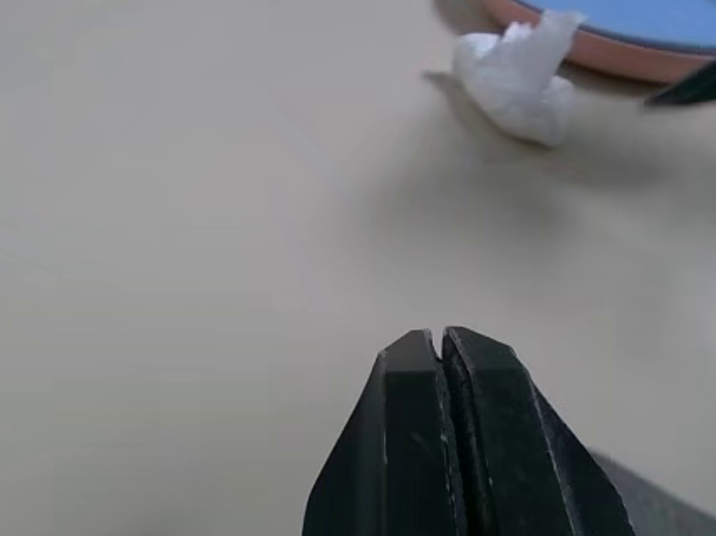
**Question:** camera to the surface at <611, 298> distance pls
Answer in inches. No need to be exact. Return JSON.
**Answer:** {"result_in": 9}

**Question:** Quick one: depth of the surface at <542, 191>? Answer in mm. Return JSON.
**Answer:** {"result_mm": 260}

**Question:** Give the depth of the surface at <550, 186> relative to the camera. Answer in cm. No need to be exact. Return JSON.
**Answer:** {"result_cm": 26}

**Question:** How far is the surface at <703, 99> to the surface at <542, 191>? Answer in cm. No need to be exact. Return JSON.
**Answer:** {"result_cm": 7}

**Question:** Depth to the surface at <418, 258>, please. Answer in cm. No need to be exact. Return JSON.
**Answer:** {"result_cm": 22}

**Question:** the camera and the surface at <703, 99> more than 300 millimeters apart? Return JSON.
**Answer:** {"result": false}

